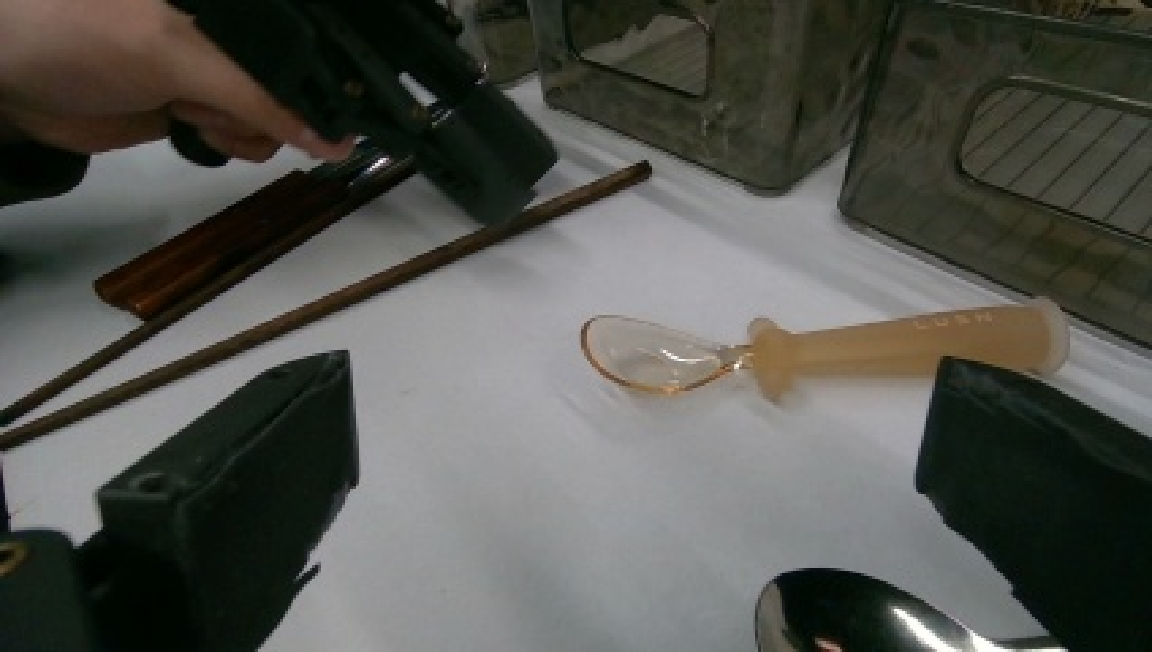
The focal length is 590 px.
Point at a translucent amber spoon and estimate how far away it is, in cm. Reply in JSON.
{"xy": [650, 357], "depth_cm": 18.2}
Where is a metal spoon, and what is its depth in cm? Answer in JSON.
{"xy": [830, 609], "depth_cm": 11.1}
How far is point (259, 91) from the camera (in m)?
0.192
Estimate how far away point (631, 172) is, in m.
0.252
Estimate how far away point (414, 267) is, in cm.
22.6
